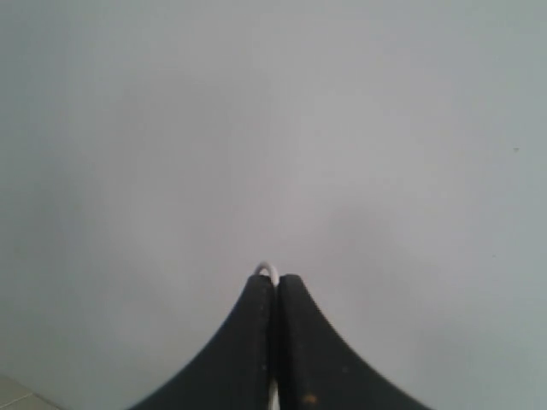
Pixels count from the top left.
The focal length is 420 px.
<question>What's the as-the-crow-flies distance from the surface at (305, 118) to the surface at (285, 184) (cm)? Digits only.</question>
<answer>8.9</answer>
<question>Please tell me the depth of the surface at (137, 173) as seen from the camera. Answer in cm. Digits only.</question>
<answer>68.1</answer>
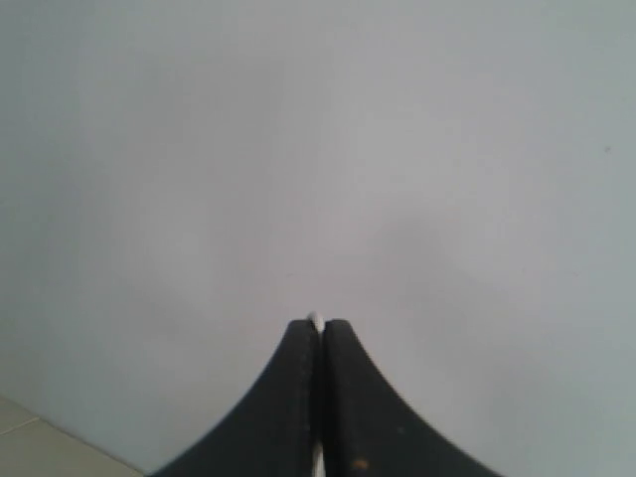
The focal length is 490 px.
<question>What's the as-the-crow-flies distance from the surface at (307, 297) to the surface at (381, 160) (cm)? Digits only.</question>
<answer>18.7</answer>
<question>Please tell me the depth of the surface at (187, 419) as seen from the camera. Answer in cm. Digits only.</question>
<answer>70.7</answer>
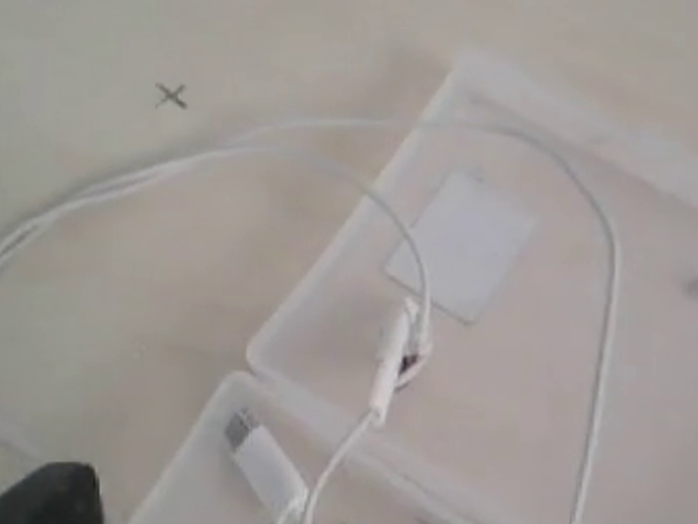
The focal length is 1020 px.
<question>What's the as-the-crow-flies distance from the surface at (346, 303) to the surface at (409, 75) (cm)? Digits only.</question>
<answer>6.4</answer>
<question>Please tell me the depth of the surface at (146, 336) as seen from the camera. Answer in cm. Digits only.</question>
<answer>23.7</answer>
